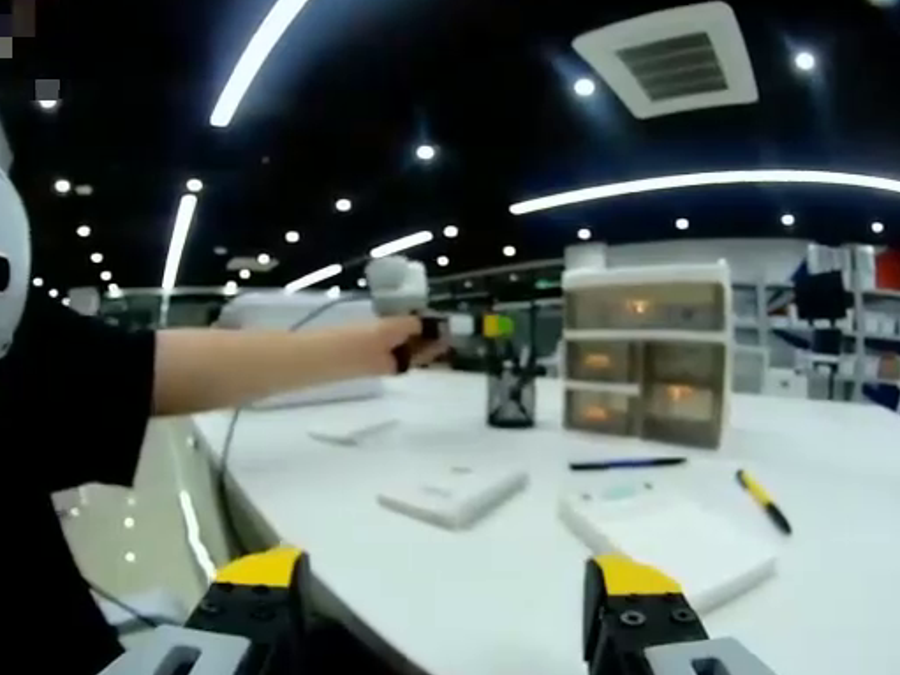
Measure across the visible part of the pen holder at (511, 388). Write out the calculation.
True span: about 7.4 cm
Edges: (489, 394), (536, 396)
Span in the image = sqrt((536 - 489)^2 + (396 - 394)^2) = 47 px
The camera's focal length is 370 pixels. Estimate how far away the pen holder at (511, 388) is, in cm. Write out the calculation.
Distance = focal length * true span / span in the image = 370 * 7.4 / 47 = 58.3 cm
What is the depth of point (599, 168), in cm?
315.7
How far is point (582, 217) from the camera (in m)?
4.583
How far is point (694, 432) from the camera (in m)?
0.373
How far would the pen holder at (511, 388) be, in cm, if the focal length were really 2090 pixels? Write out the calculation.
Distance = focal length * true span / span in the image = 2090 * 7.4 / 47 = 329.1 cm
